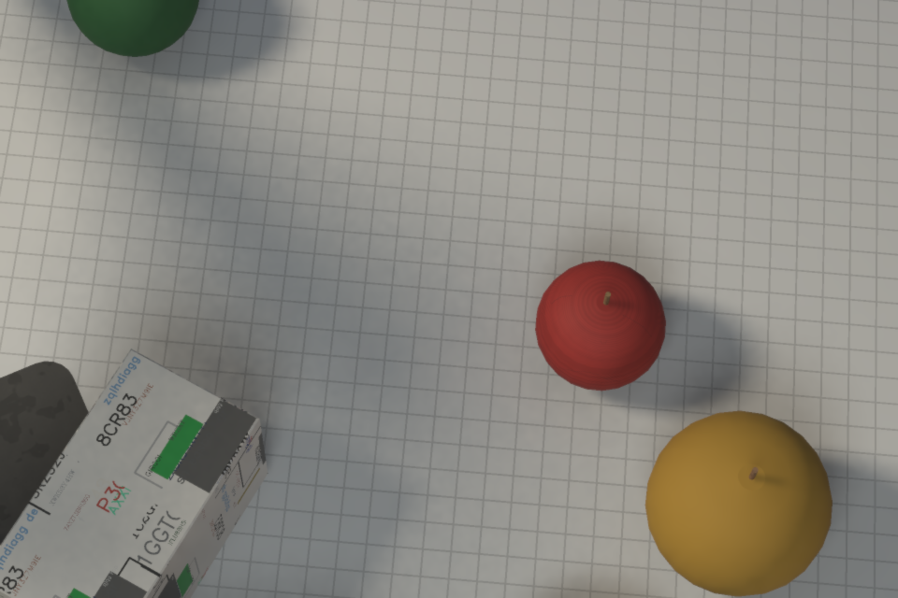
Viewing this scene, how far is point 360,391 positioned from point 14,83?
243mm

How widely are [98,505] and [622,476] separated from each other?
0.253m

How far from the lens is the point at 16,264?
42.57 inches

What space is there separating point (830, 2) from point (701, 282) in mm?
177

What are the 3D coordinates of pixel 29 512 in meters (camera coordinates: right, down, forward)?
(-0.181, 0.092, 0.950)

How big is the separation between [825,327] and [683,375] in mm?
76

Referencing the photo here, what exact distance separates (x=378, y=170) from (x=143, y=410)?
0.204 meters

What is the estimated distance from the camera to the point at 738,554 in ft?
3.173

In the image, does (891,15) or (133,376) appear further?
(891,15)

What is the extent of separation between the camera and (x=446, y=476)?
1045 mm

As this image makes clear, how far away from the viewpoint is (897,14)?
45.27 inches

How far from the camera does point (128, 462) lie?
960 millimetres

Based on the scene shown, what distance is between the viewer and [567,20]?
114.3 cm

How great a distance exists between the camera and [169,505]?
3.128ft

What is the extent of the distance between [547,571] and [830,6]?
34.2 centimetres

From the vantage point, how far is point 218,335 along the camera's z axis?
1070mm

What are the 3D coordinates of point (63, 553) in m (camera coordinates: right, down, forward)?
(-0.165, 0.109, 0.944)

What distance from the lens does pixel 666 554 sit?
0.993m

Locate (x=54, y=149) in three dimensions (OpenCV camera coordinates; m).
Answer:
(-0.198, -0.075, 1.106)

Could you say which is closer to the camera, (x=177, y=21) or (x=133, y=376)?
(x=133, y=376)

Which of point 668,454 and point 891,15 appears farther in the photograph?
point 891,15
